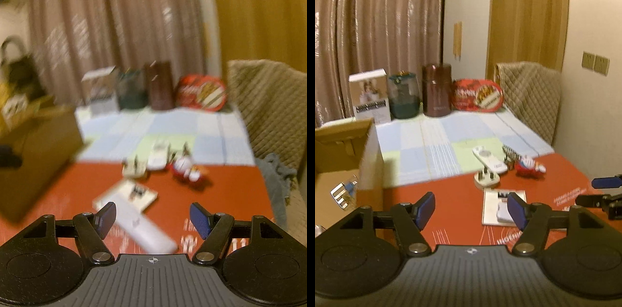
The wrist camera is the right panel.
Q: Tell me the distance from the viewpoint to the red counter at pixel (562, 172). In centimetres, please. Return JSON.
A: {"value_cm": 43.5}
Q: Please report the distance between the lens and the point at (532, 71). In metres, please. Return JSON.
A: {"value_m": 0.788}
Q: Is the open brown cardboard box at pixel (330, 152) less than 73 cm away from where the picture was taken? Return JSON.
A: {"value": true}
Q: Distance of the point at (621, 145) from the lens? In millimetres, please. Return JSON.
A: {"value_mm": 658}
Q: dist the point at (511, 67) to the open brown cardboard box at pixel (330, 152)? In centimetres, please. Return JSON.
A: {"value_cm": 76.4}
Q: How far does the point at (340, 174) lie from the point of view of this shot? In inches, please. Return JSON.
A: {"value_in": 15.1}
